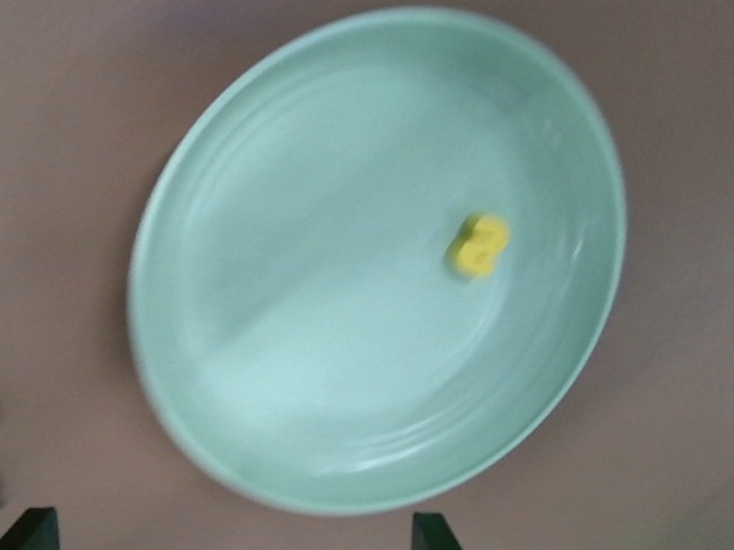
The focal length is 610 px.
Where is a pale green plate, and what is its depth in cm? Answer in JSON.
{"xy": [292, 397], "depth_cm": 25.9}
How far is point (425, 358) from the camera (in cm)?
27.0
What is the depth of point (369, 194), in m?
0.236
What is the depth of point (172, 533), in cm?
27.7
